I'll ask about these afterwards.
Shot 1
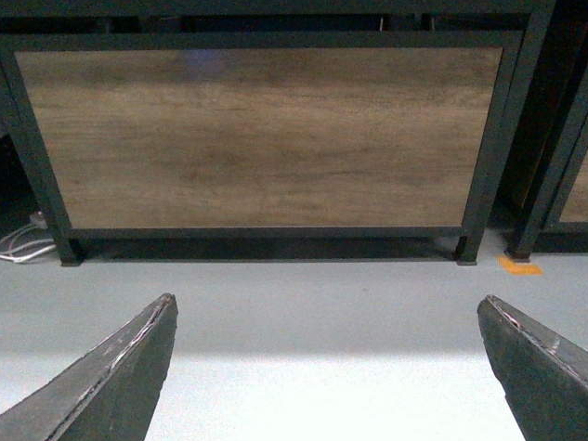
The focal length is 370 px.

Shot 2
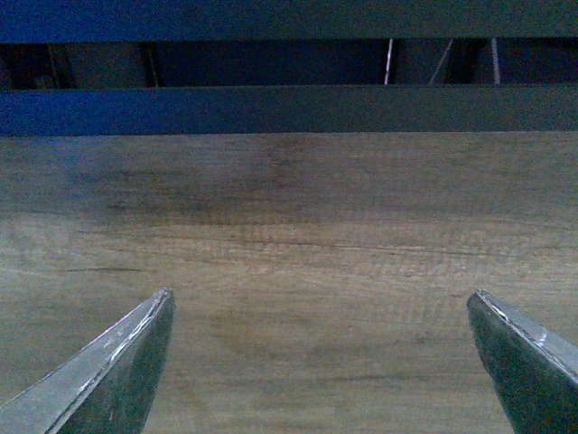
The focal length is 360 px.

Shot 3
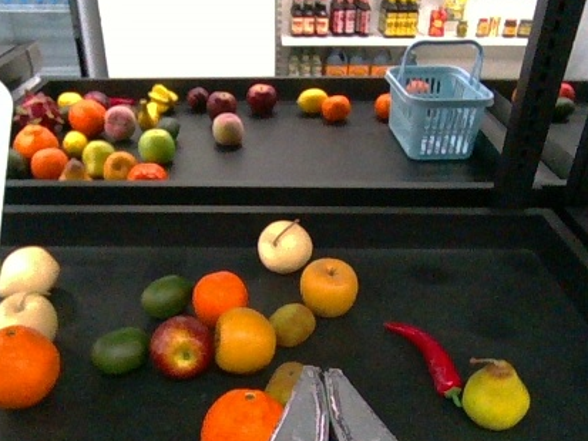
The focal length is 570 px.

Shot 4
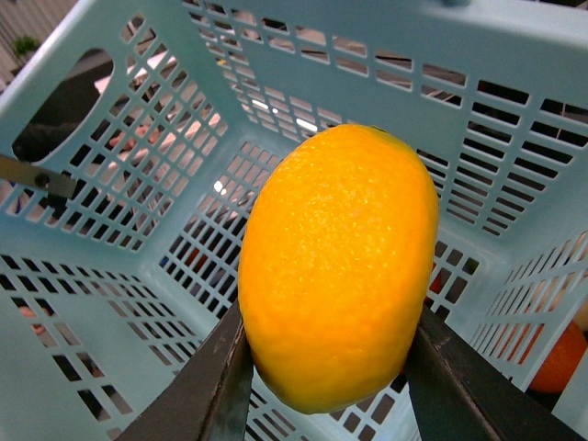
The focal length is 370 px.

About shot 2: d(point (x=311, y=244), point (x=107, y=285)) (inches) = 6
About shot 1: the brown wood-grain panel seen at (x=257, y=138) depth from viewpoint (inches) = 31
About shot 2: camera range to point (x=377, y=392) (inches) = 13
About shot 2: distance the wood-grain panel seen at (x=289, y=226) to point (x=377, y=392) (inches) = 7
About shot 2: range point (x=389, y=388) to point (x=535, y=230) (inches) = 7
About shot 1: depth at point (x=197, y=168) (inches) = 32
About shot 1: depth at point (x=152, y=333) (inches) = 3
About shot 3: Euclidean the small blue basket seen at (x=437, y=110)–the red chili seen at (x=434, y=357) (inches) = 30
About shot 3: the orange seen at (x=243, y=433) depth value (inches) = 22
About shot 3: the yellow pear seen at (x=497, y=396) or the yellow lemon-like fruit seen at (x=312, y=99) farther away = yellow lemon-like fruit
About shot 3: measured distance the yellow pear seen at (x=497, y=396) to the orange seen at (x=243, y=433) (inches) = 12
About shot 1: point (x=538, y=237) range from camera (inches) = 41
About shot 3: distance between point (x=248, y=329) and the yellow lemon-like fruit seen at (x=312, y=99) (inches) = 43
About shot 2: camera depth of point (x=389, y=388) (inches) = 13
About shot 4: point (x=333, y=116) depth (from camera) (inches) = 12
